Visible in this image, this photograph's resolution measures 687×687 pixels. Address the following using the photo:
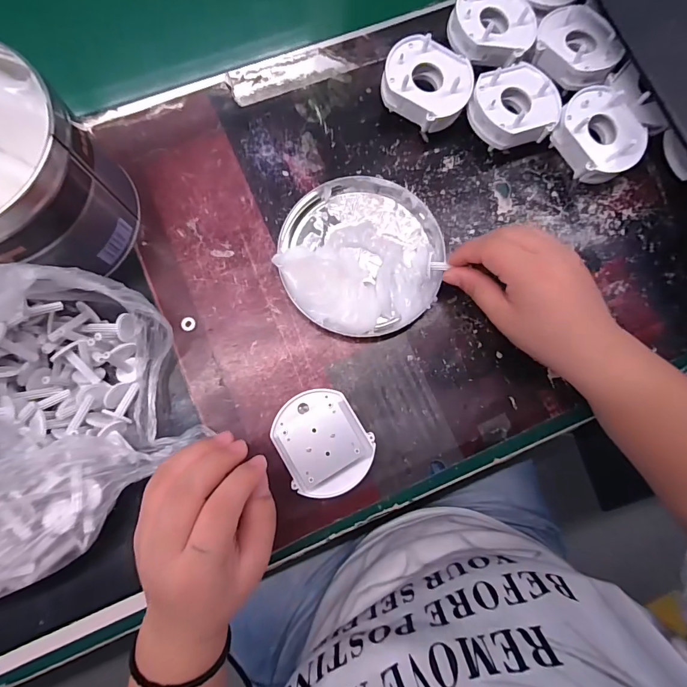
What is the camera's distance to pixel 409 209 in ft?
1.05

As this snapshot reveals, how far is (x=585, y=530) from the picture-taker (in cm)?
75.8

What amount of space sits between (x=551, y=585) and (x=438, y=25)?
455mm

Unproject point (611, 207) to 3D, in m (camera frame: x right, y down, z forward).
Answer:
(0.230, -0.117, 0.334)

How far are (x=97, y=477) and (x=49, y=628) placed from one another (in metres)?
0.12

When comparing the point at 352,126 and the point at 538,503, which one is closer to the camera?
the point at 352,126

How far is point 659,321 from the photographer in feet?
1.04

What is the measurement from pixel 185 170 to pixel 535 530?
0.52 m

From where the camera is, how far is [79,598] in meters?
0.27

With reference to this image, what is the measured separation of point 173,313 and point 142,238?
70 mm

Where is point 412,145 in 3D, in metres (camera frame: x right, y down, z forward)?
(0.059, -0.171, 0.336)

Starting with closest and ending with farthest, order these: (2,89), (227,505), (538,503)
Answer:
1. (227,505)
2. (2,89)
3. (538,503)

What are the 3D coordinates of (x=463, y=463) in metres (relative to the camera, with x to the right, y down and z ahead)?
(0.090, 0.090, 0.292)

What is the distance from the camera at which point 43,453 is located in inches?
9.44

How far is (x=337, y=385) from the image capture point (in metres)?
0.30

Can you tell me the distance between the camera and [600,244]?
32.5 centimetres

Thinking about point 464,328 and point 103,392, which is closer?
point 103,392

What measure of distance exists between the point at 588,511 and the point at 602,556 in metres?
0.08

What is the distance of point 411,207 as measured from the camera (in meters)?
0.32

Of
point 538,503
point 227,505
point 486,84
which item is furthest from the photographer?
point 538,503

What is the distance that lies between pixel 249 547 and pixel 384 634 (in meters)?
0.11

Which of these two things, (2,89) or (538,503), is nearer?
(2,89)

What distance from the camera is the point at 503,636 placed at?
0.23 m
